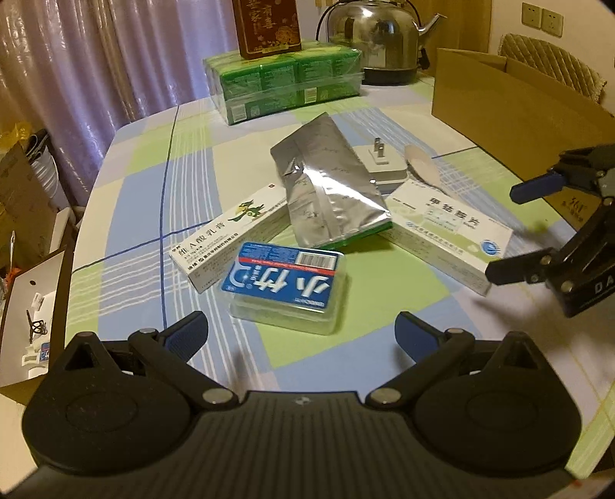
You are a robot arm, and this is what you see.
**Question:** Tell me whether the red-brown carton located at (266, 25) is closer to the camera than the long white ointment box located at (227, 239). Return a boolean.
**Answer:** False

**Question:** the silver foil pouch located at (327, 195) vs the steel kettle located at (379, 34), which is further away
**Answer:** The steel kettle

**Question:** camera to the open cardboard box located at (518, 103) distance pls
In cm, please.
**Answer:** 25.6 centimeters

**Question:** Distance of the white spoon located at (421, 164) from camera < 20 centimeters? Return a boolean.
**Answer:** False

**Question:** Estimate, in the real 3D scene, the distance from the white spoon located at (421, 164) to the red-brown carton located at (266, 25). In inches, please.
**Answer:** 14.1 inches

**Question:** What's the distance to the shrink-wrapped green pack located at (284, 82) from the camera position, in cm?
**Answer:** 42.9 centimeters

